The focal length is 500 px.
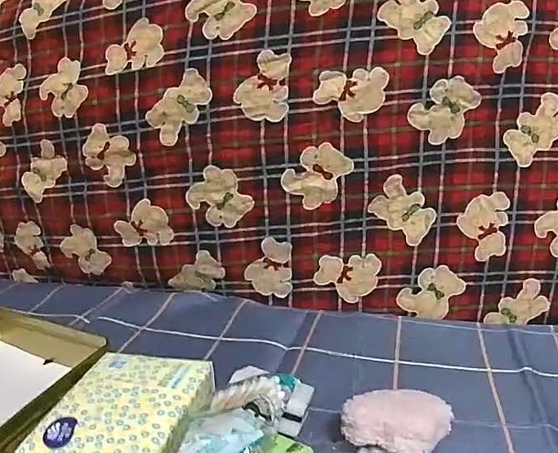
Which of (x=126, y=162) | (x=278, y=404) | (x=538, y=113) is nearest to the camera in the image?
(x=278, y=404)

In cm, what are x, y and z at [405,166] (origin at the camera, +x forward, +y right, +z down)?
(51.4, 13.0, -6.5)

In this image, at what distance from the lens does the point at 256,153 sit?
53.3cm

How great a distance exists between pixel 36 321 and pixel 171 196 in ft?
0.685

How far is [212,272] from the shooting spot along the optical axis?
592mm

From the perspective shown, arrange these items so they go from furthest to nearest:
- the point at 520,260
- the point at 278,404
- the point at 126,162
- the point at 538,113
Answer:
the point at 126,162
the point at 520,260
the point at 538,113
the point at 278,404

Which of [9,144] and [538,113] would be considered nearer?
[538,113]

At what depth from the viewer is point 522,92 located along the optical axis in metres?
0.472

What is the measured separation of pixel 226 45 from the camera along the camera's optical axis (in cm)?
50.3

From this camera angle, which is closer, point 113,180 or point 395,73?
point 395,73

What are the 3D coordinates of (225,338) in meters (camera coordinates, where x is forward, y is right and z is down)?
(0.497, -0.056, 0.110)

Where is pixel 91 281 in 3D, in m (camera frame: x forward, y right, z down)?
(0.634, -0.251, 0.062)

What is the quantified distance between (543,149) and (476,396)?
274mm

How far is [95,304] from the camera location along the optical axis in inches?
22.84

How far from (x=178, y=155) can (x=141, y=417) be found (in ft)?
1.090

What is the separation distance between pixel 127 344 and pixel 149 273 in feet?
0.445

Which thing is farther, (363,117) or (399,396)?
(363,117)

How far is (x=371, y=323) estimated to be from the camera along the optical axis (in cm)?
53.0

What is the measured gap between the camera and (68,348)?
0.415 m

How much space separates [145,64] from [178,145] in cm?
10.0

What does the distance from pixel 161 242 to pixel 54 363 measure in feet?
0.673

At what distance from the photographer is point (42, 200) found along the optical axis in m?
0.599

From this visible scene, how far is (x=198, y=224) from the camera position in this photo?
1.875 feet
